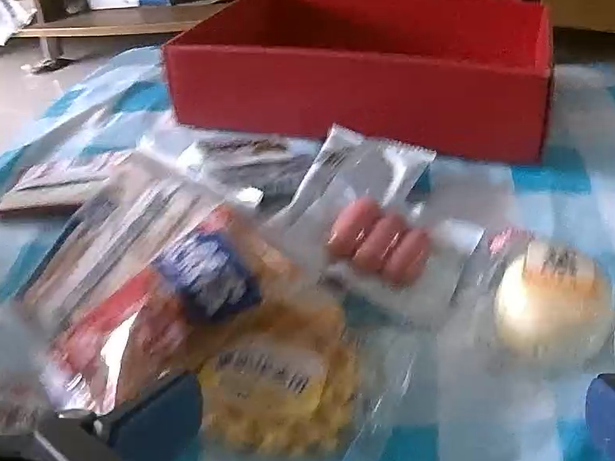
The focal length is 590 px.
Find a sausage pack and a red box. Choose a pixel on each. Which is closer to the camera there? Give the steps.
Sausage pack: pixel (385, 237), depth ≈ 31.3 cm
Red box: pixel (357, 94), depth ≈ 39.3 cm
Comparison: 31.3 < 39.3
Answer: sausage pack
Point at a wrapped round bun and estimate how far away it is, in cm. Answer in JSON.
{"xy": [555, 296], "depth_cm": 26.2}
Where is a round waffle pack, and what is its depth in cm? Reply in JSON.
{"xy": [278, 383], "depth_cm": 24.5}
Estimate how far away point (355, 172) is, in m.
0.352
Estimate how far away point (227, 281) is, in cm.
24.6
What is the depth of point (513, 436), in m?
0.256
